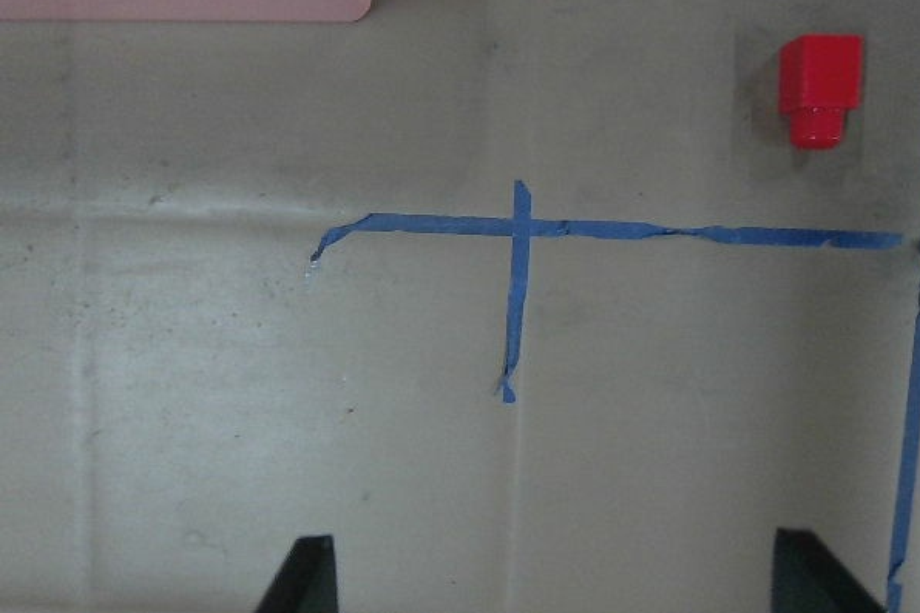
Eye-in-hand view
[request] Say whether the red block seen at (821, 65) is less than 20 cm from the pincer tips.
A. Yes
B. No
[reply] B
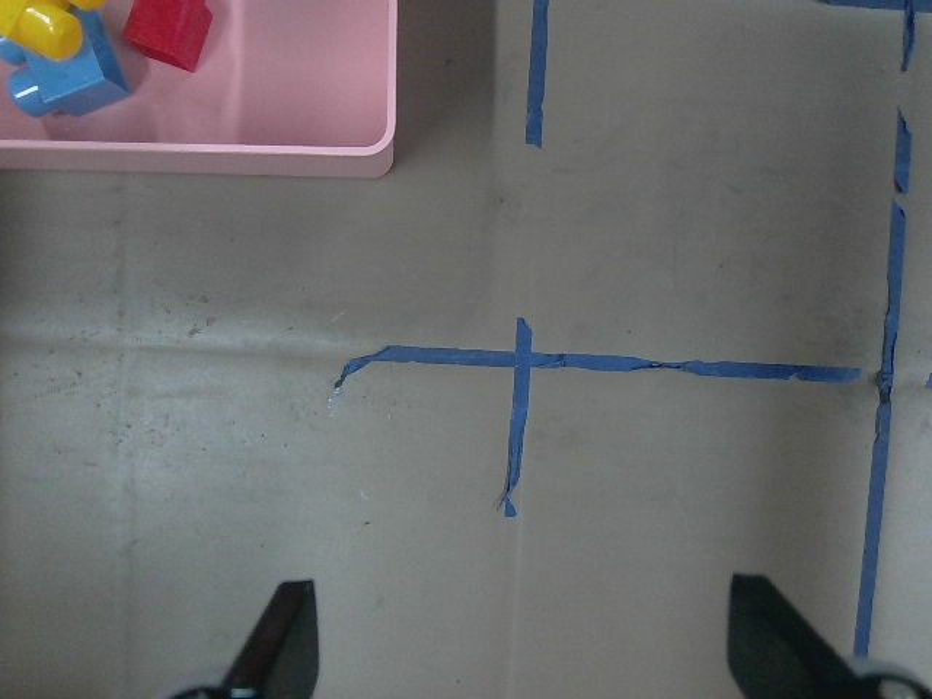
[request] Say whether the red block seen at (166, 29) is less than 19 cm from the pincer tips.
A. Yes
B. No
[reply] B
